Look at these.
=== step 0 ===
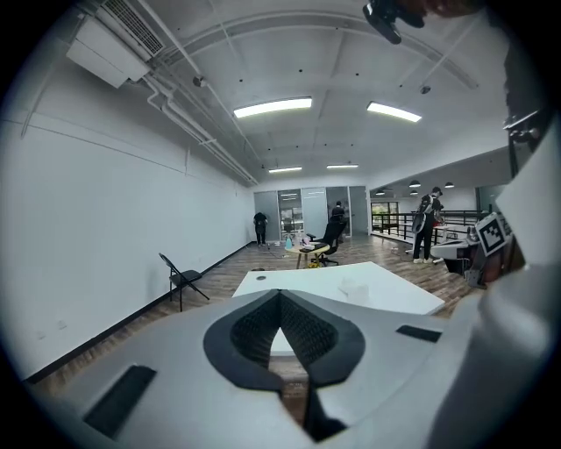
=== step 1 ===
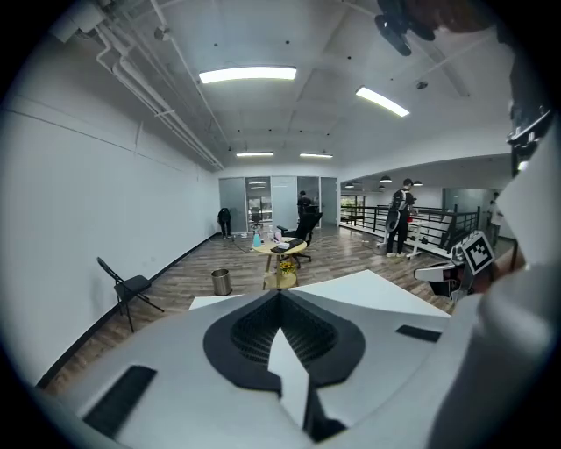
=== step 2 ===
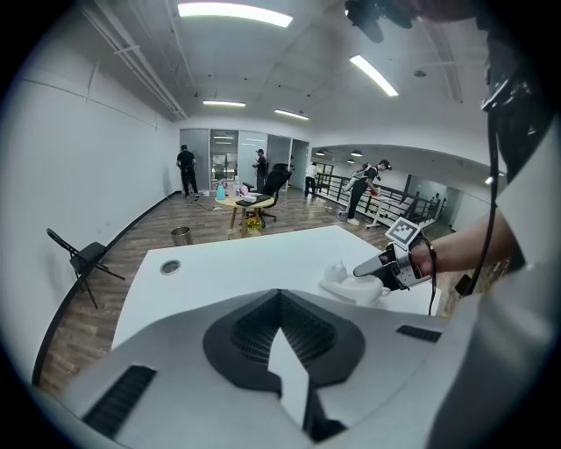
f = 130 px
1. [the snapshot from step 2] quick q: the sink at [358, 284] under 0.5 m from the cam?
yes
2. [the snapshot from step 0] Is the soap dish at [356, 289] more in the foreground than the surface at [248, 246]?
yes
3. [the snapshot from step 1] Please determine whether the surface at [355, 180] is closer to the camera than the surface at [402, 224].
no
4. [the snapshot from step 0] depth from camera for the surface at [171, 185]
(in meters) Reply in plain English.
About 1.91 m.
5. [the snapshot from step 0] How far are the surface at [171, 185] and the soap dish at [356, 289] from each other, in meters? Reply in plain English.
Approximately 2.81 m.
